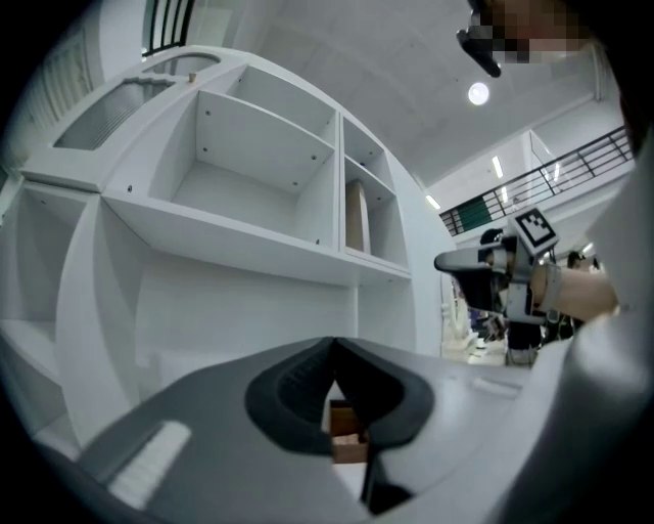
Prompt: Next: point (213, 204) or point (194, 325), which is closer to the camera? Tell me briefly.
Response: Should be point (194, 325).

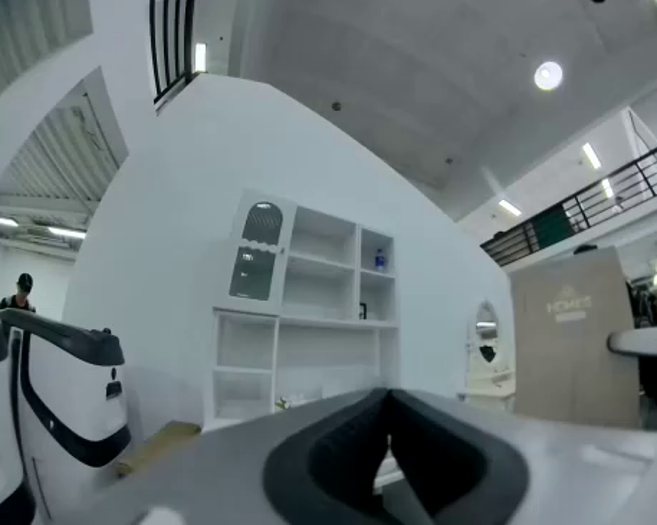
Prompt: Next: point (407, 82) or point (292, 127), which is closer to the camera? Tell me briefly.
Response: Should be point (292, 127).

